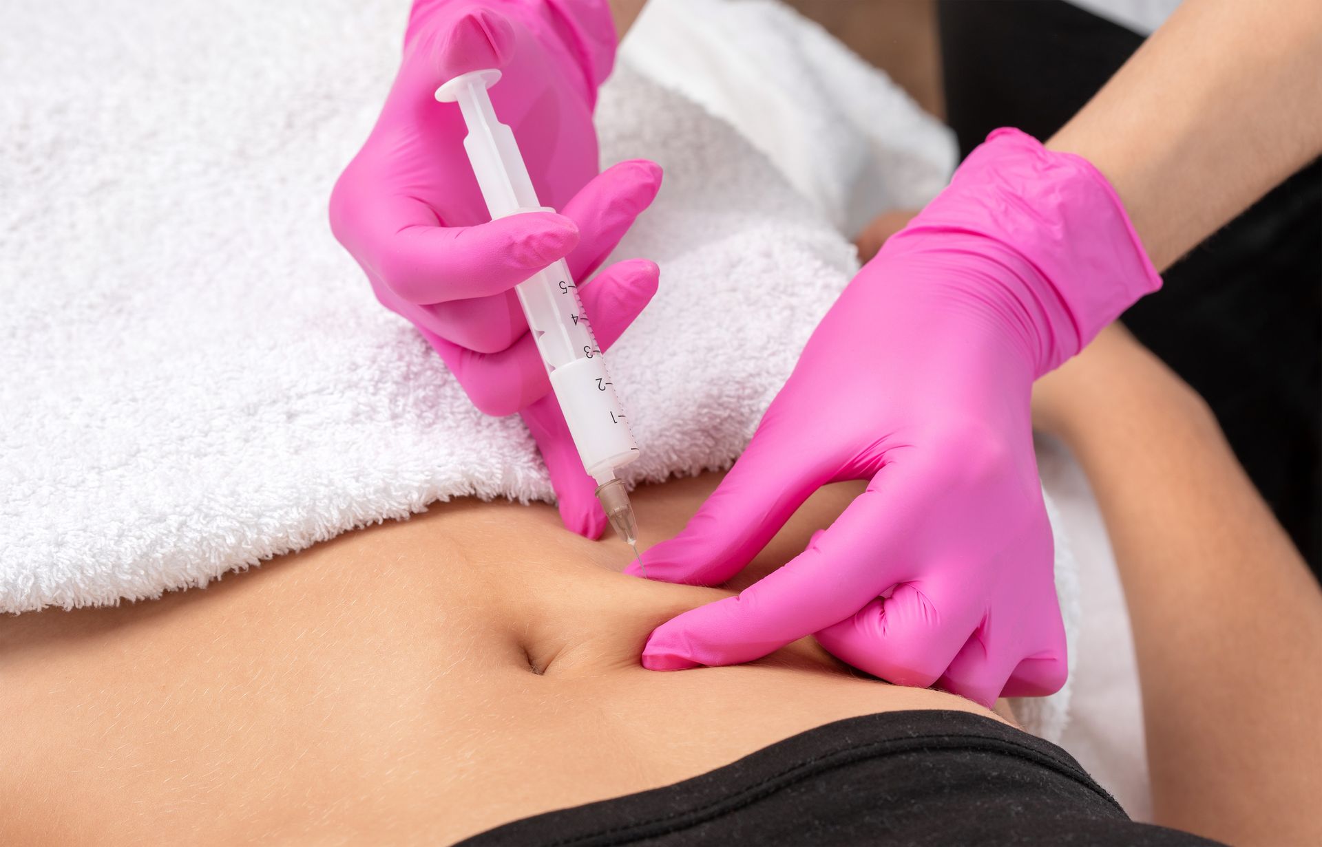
The pink latex glove at (923, 443) width in cm? Roughly is fine. Format: JSON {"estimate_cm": 10}
Tell me how long the syringe at (551, 307) is, end to end. Use cm. Roughly is fine. Format: JSON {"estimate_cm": 16}
